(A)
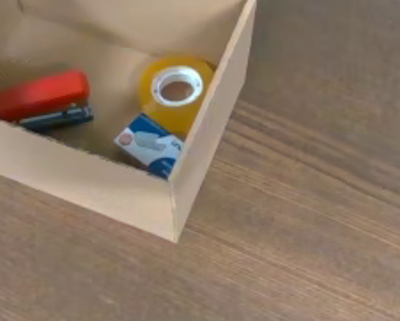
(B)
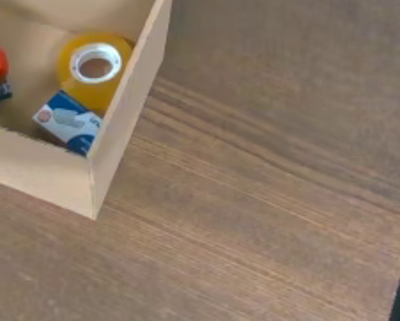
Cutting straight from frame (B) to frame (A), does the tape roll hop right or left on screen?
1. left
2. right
2.
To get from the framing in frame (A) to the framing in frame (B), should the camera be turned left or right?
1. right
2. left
1.
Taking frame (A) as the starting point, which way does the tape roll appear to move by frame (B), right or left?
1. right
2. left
2.
